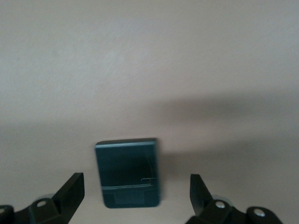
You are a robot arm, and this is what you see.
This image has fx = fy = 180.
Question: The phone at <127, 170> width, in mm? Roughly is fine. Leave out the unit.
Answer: 71

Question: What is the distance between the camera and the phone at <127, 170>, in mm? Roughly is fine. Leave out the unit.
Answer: 211

